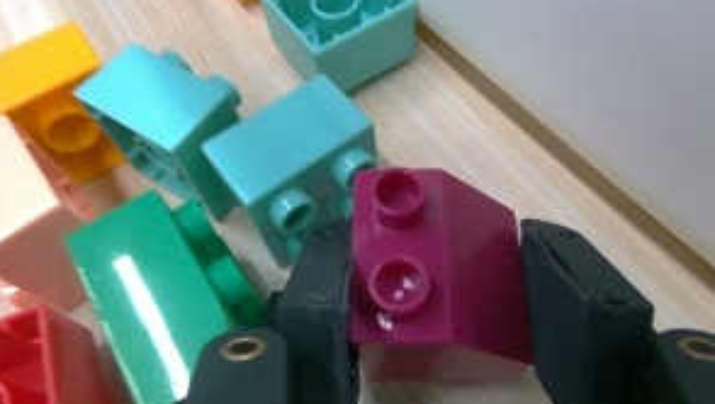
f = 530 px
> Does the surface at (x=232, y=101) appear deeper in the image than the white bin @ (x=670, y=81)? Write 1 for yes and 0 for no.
1
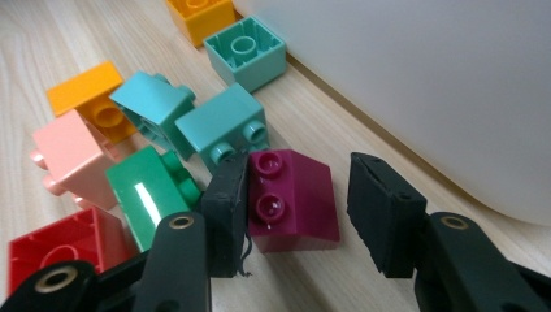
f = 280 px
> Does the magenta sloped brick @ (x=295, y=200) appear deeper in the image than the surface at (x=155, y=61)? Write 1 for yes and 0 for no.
0
